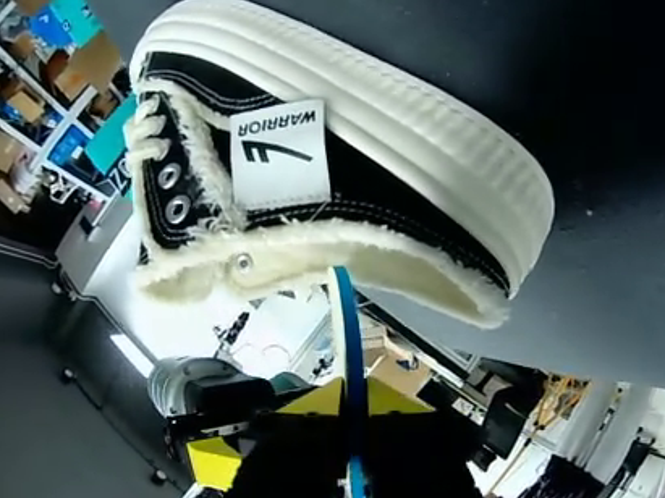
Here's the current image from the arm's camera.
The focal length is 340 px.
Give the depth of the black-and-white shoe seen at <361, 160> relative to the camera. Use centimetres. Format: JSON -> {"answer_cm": 10.4}
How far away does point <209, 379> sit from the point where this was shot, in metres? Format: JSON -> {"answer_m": 0.270}
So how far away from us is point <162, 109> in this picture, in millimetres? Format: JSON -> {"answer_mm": 139}
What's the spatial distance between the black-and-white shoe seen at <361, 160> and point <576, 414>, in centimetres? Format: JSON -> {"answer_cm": 190.2}
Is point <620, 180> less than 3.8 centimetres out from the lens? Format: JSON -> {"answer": false}
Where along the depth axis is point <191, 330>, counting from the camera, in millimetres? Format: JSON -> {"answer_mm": 3221}
